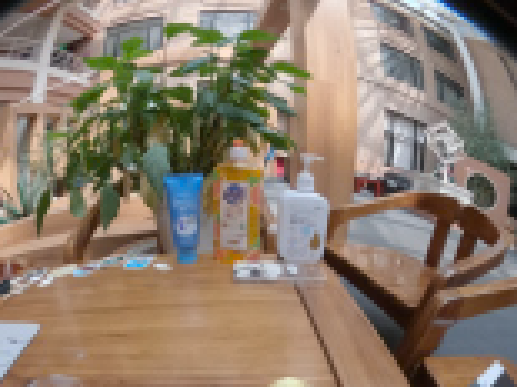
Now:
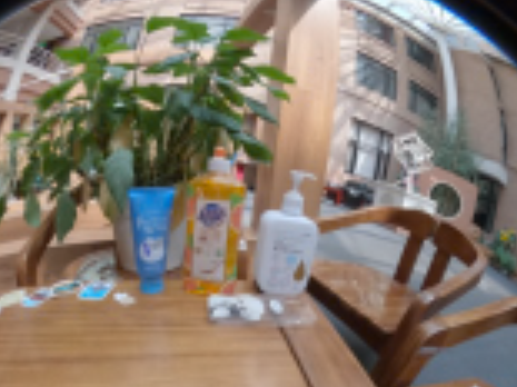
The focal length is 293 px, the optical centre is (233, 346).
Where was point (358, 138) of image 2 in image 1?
[392, 129]
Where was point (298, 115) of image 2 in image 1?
[323, 107]
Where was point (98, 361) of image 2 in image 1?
[138, 309]
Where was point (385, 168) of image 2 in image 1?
[421, 159]
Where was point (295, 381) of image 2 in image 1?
[301, 323]
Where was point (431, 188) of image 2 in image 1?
[467, 179]
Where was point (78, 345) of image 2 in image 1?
[122, 299]
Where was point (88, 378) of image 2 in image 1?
[129, 320]
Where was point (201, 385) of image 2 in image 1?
[221, 323]
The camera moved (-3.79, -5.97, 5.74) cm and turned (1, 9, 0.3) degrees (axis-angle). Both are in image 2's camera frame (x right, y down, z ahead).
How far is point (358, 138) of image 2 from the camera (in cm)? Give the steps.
In image 1: (392, 129)
Lens distortion: too large to triangulate
Depth ≈ 496.1 cm
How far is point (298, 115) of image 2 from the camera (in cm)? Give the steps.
In image 1: (323, 107)
Lens distortion: too large to triangulate
Depth ≈ 108.3 cm
